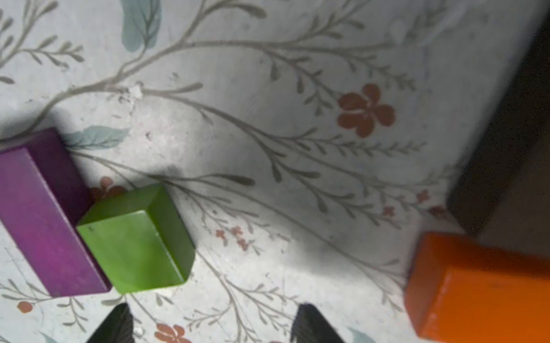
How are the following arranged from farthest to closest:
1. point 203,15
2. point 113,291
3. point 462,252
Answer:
1. point 113,291
2. point 462,252
3. point 203,15

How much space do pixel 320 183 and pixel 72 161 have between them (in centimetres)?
8.5

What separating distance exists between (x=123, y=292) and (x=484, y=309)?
0.368 feet

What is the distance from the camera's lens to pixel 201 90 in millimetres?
83

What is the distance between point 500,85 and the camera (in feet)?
0.275

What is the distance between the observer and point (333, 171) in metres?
0.095

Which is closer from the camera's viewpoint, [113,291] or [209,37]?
[209,37]

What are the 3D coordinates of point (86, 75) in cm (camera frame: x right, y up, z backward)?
(-5.7, 2.7, -8.0)

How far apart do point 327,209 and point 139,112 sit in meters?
0.066

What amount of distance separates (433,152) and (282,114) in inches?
1.68

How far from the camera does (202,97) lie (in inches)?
3.31

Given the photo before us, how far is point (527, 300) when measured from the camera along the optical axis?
0.097 m

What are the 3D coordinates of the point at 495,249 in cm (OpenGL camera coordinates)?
(6.1, -2.0, -9.9)

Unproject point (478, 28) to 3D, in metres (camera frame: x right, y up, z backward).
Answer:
(0.046, 0.031, -0.077)

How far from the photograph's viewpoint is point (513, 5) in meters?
0.075

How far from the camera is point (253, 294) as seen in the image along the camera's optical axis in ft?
0.399

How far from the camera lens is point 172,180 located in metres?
0.098

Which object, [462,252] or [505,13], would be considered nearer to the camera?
[505,13]

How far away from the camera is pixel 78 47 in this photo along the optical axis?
0.251 ft

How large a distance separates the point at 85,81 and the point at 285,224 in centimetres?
7.8

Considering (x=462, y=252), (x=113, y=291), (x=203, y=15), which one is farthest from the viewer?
(x=113, y=291)

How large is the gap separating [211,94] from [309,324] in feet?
0.219
